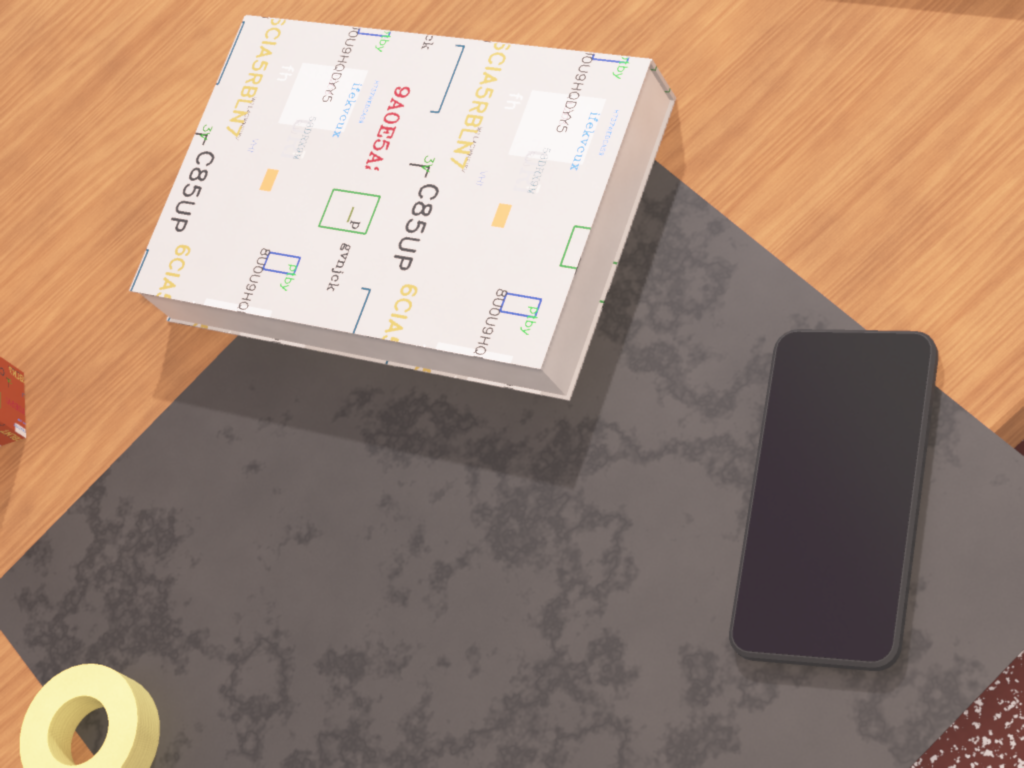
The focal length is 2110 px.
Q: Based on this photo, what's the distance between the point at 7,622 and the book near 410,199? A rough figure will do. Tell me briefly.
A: The 3D distance between the point at 7,622 and the book near 410,199 comes to 0.28 metres.
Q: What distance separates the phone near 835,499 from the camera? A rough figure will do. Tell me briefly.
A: The camera sees the phone near 835,499 at a depth of 0.86 metres.
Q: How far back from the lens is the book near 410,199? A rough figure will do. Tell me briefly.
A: From the viewpoint of this photo, the book near 410,199 is 0.96 metres away.
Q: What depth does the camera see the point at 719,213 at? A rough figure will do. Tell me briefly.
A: Seen from the camera, the point at 719,213 lies at a depth of 0.94 metres.
